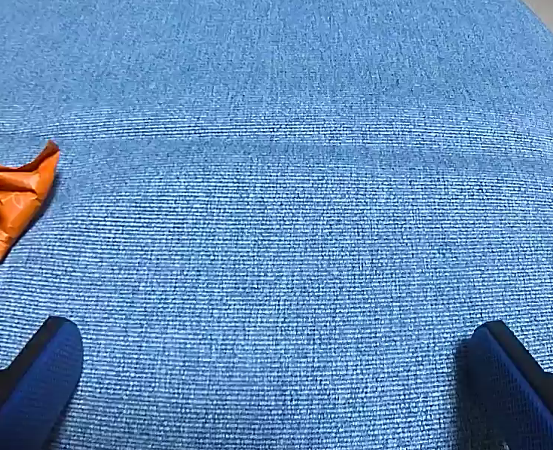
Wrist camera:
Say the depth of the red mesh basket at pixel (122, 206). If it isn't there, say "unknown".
unknown
